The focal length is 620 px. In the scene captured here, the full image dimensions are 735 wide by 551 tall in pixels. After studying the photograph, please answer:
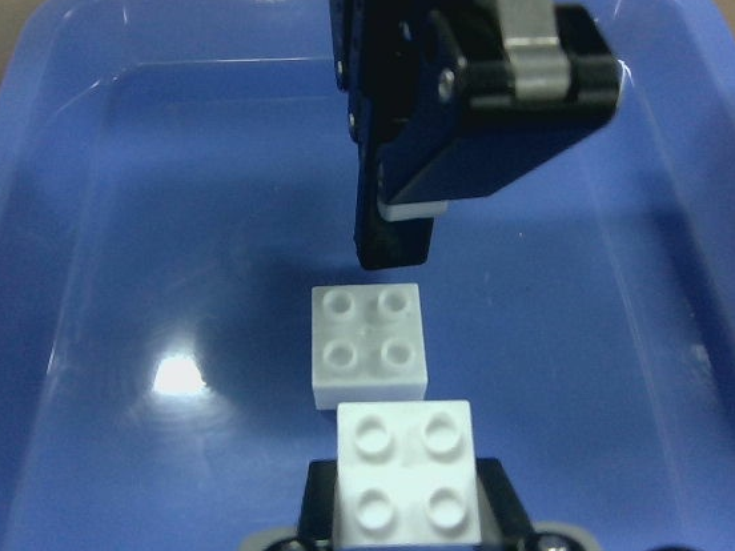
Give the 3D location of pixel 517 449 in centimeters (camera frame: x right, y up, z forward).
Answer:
(4.4, -5.1, 18.1)

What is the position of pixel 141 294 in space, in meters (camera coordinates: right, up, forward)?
(-0.076, -0.006, 0.206)

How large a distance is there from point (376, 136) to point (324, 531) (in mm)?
87

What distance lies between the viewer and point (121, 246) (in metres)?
0.22

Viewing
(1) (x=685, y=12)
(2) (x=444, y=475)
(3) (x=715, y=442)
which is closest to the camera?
(2) (x=444, y=475)

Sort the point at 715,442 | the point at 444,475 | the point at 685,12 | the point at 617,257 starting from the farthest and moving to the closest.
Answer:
the point at 685,12
the point at 617,257
the point at 715,442
the point at 444,475

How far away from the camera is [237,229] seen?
8.64 inches

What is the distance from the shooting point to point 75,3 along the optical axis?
232mm

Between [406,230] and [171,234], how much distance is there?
0.295 ft

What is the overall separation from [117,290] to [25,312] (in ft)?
0.09

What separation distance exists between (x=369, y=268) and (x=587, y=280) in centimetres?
7.5

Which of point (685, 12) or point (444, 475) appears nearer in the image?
point (444, 475)

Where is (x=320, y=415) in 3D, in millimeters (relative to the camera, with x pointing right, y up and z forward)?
(-14, -42, 186)

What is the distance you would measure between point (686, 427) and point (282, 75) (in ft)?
0.65

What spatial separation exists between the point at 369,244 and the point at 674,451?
0.11 metres

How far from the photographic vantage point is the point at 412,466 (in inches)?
5.67

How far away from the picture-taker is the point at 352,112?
15.5 cm

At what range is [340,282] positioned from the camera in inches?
8.23

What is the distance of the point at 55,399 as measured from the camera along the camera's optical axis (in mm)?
188

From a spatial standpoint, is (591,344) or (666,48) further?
(666,48)

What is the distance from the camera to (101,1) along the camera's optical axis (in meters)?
0.23

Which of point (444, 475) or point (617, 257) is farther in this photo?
point (617, 257)

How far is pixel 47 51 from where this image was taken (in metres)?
0.22
